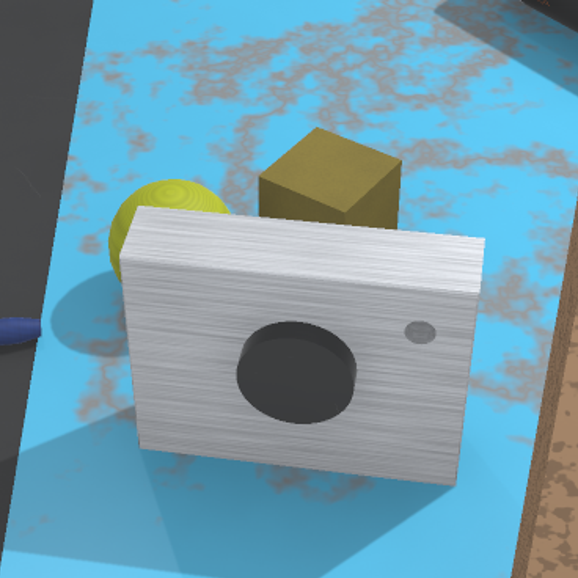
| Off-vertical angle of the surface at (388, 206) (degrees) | 0 degrees |
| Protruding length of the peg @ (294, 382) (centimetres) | 0.6 centimeters |
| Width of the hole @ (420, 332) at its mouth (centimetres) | 0.8 centimeters |
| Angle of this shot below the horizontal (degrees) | 41 degrees |
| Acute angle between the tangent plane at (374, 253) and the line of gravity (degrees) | 90 degrees |
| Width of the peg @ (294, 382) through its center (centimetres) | 3.0 centimeters |
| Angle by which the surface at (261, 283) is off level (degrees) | 90 degrees |
